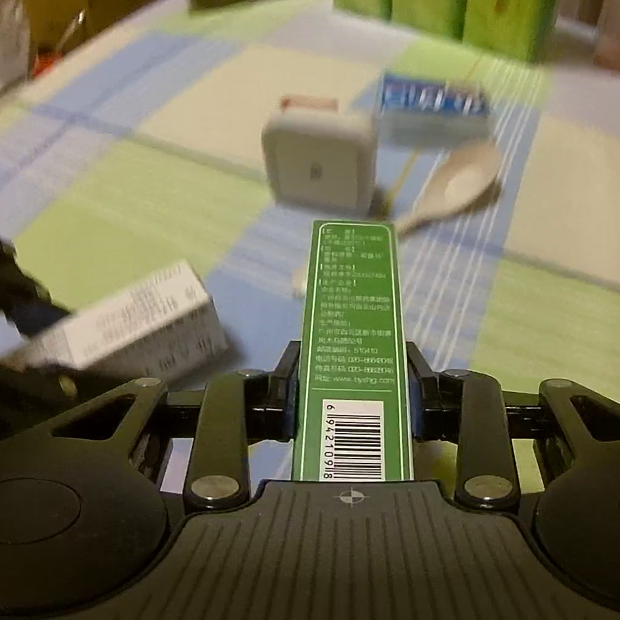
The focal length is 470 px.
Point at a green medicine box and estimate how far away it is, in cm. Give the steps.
Location: (355, 308)
Endpoints: (301, 351), (405, 351)
Size in pixels = 405 − 301 = 104 px
Actual size ≈ 2.6 cm
Depth = focal length × actual size ÷ size in pixels = 470 × 2.6 ÷ 104 = 11.8 cm
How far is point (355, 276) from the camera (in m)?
0.14
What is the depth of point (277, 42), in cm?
43.8
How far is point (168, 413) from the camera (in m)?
0.08
